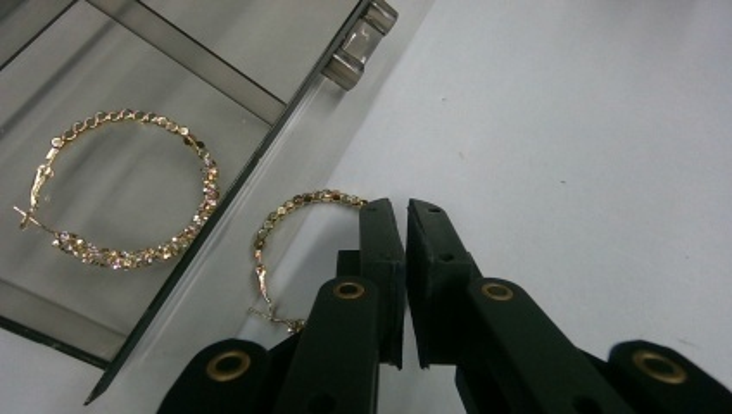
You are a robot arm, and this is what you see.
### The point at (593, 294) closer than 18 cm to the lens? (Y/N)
Y

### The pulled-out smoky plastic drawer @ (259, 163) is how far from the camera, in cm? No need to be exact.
12 cm

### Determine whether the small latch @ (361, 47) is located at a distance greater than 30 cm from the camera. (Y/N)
N

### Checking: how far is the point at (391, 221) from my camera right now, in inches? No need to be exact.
4 in

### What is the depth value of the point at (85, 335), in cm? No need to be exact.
10 cm

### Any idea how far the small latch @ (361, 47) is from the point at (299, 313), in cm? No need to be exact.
9 cm

